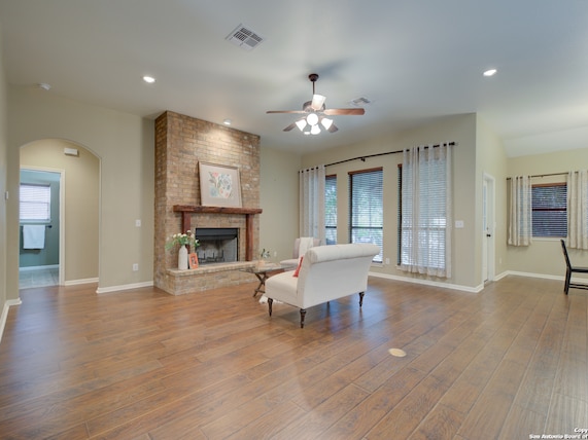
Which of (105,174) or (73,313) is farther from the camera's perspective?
(105,174)

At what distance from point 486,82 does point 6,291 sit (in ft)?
23.0

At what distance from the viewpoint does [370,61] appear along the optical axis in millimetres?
3163

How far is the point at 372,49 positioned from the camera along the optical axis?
2.96 m

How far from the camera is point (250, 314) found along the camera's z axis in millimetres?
3466

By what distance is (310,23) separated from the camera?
254 centimetres

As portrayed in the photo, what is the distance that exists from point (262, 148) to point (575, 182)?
21.6 feet

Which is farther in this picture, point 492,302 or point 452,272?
point 452,272

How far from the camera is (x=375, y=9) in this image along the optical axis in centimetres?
239

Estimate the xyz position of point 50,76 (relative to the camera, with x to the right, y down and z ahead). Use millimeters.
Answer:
(-3145, -1859, 3464)

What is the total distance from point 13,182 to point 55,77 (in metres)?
1.56

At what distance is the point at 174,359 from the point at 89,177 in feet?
15.5

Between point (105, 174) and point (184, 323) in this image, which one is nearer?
point (184, 323)

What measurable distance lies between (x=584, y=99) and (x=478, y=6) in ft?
10.4

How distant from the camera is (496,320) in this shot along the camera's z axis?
336 cm

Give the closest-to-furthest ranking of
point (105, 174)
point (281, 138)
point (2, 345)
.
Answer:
point (2, 345) → point (105, 174) → point (281, 138)

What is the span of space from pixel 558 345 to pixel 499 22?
3096 mm

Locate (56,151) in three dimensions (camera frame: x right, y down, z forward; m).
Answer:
(-4.42, -1.28, 4.98)

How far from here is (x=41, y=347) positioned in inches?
97.2

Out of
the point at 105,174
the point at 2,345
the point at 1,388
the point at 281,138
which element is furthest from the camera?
the point at 281,138

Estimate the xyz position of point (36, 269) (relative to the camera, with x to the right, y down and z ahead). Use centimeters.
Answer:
(-617, 119, 641)

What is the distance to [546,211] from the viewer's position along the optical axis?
6019 mm

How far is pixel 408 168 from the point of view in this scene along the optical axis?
542cm
